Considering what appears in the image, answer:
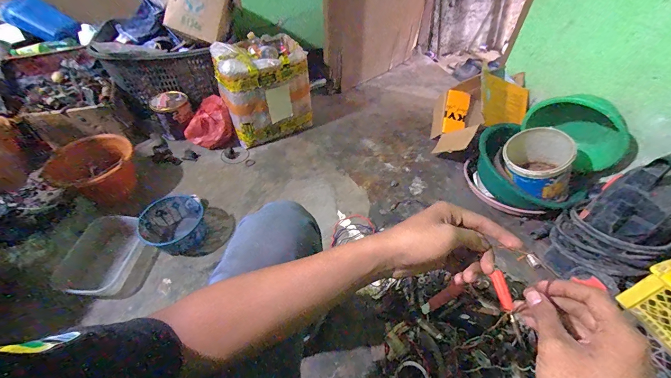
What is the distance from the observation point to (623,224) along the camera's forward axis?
2.249 feet

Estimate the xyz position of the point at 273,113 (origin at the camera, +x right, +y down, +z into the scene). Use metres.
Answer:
(-0.246, -0.299, 1.196)

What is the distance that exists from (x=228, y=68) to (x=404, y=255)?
97.8 cm

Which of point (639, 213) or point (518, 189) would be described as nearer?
point (639, 213)

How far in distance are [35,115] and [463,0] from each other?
2.14 meters

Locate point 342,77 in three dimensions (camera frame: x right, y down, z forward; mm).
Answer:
(39, -591, 1588)

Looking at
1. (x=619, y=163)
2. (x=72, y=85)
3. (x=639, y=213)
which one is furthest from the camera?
(x=72, y=85)

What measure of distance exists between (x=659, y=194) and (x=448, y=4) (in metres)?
1.61

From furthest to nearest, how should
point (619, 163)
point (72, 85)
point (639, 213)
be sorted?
point (72, 85), point (619, 163), point (639, 213)

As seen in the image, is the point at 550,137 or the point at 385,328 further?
the point at 550,137

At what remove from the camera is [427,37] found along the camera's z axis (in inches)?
71.30

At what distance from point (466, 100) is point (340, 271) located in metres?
1.12

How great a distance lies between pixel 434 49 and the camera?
196.2 centimetres

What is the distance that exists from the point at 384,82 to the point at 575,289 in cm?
149.8

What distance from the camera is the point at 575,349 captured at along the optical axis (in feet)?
0.79

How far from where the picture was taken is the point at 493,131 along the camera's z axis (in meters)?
1.05

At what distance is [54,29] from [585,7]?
5.951 feet

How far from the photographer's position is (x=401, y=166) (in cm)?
121.2

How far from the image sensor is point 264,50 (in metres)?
1.11

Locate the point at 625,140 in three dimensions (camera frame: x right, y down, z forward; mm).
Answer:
(834, -140, 860)

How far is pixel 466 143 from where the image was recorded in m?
1.10

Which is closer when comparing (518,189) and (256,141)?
(518,189)

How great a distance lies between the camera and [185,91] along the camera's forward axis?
4.242ft
